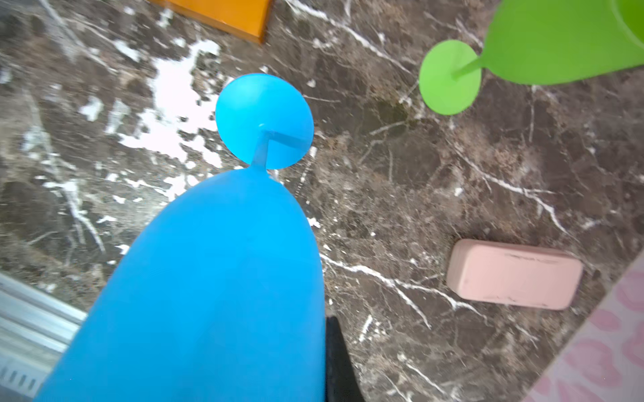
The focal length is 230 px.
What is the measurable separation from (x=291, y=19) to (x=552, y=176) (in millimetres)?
369

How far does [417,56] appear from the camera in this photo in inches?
9.99

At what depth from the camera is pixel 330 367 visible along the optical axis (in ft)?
0.22

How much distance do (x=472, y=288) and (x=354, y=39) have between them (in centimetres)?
30.5

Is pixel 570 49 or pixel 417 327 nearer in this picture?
pixel 570 49

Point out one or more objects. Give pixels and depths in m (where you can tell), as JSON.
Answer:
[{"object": "standing green glass", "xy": [557, 45]}, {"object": "blue wine glass", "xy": [209, 278]}, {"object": "pink case", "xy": [512, 275], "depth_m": 0.277}]

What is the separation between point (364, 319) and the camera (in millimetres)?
305

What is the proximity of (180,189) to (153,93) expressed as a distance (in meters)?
0.10

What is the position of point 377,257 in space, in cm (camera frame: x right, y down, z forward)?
(7.4, 6.7, 29.1)

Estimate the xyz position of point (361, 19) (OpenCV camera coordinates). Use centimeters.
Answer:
(4.5, -18.3, 24.2)

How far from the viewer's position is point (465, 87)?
26.1 cm

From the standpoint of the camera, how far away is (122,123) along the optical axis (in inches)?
9.42

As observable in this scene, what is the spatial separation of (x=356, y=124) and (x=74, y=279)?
370mm

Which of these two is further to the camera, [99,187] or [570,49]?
[99,187]

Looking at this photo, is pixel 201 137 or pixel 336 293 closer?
pixel 201 137

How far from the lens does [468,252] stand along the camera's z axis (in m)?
0.27

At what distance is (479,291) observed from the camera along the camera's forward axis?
0.28m

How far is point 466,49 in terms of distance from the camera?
25.4 centimetres
